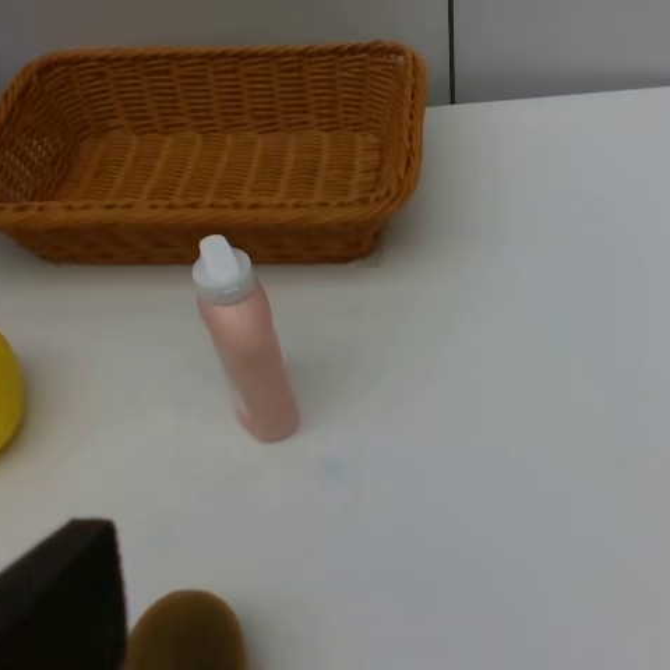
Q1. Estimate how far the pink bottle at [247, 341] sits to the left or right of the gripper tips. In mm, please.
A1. left by 72

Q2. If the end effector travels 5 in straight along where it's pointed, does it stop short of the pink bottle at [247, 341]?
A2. yes

